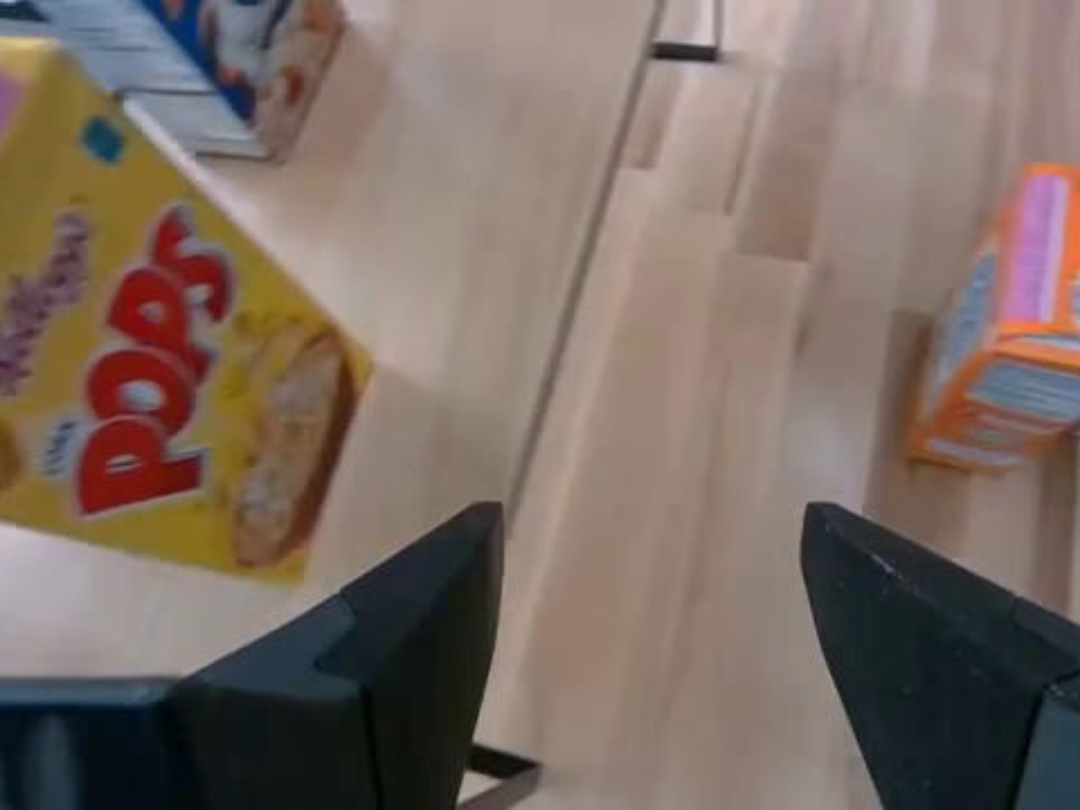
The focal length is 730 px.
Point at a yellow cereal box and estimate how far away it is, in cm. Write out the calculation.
Pixel: (120, 374)
Edge pixels: (59, 532), (141, 133)
Size in pixels = √((141 - 59)² + (532 - 133)²) = 407 px
Actual size ≈ 7.3 cm
Depth = focal length × actual size / size in pixels = 730 × 7.3 / 407 = 13.1 cm
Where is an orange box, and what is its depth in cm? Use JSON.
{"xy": [1033, 349], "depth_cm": 22.1}
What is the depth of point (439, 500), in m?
0.20
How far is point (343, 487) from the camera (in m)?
0.21
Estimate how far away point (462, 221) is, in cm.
23.7
